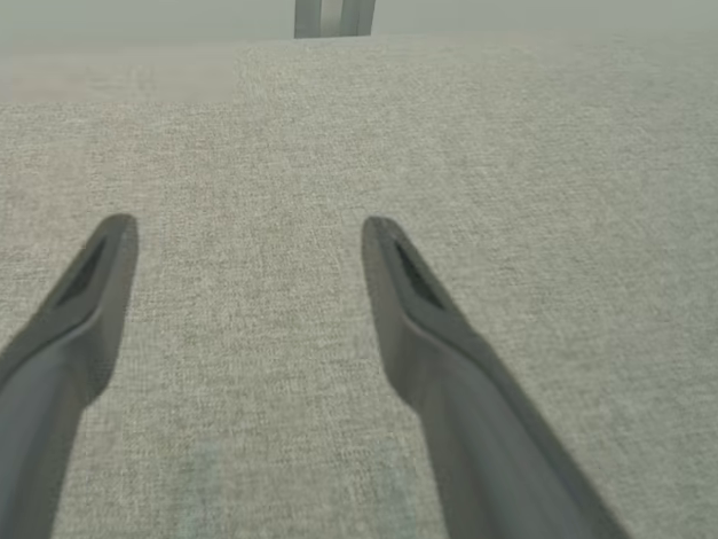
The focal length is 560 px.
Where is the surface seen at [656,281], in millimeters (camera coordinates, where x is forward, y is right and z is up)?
(218, 101, -3)

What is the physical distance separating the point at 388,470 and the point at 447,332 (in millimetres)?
85

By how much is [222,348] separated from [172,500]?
0.151 feet

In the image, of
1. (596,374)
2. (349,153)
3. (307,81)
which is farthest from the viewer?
(307,81)

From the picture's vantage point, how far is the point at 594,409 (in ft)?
0.585

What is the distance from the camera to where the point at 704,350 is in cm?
19.9

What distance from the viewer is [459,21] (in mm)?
702

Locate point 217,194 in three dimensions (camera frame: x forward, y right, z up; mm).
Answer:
(219, -57, 30)

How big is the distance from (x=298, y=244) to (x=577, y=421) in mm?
100

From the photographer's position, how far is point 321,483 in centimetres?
15.0

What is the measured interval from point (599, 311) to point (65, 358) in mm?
176

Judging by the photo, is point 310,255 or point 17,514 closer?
point 17,514

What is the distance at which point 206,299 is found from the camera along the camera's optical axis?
0.182 m

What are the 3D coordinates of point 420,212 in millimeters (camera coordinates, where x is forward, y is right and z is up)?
(226, 24, 23)

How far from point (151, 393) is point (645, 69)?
339 millimetres

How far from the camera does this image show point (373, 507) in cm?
14.9

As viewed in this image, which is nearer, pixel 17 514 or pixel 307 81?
pixel 17 514

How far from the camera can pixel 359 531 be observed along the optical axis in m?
0.145

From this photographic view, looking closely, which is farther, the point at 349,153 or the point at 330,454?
the point at 349,153

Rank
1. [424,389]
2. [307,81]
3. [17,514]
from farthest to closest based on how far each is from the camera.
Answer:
[307,81]
[424,389]
[17,514]

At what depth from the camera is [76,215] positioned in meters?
0.201

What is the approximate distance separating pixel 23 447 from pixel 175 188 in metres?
0.169

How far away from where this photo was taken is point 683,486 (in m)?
0.168
